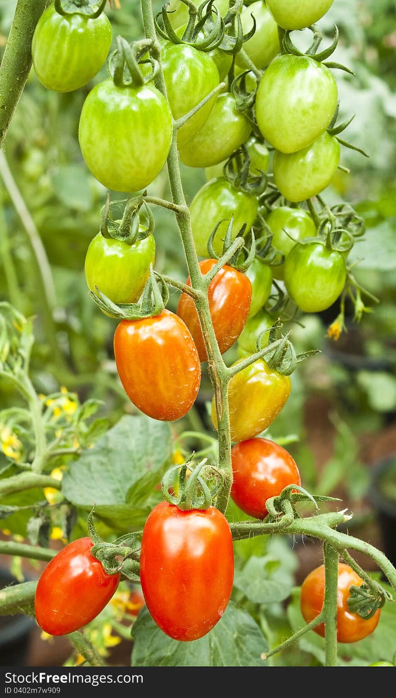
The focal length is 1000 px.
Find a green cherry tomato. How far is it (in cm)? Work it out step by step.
Pixel: (125, 134)
Edges: (125, 86), (126, 191)
Size in pixels = √((126 - 125)² + (191 - 86)²) = 105 px
True size ≈ 3.4 cm
Depth = focal length · true size / size in pixels = 1000 · 3.4 / 105 = 32.4 cm
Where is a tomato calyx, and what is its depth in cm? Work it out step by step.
Pixel: (137, 309)
Edges: (100, 308), (168, 293)
Size in pixels = √((168 - 100)² + (308 - 293)²) = 70 px
True size ≈ 2.4 cm
Depth = focal length · true size / size in pixels = 1000 · 2.4 / 70 = 34.3 cm
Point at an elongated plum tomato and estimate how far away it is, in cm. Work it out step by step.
Pixel: (186, 569)
Edges: (185, 512), (187, 640)
Size in pixels = √((187 - 185)² + (640 - 512)²) = 128 px
True size ≈ 4.4 cm
Depth = focal length · true size / size in pixels = 1000 · 4.4 / 128 = 34.4 cm
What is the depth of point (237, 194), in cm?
40.2
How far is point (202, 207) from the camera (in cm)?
41.0
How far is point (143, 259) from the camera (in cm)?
35.0
